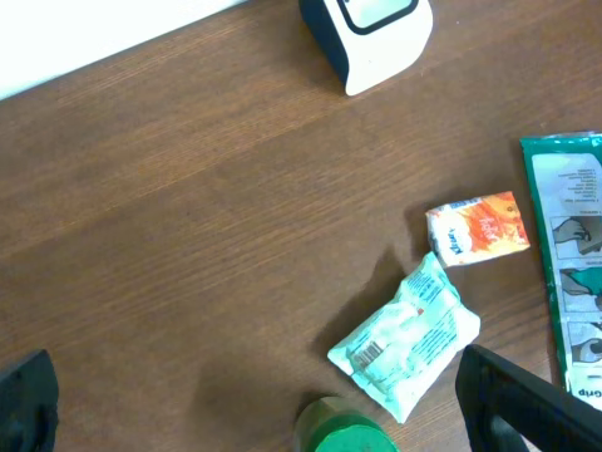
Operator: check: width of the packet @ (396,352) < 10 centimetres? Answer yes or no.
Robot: Yes
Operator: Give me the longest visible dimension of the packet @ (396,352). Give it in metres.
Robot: 0.11 metres
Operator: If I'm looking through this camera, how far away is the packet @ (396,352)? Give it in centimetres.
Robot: 34 centimetres
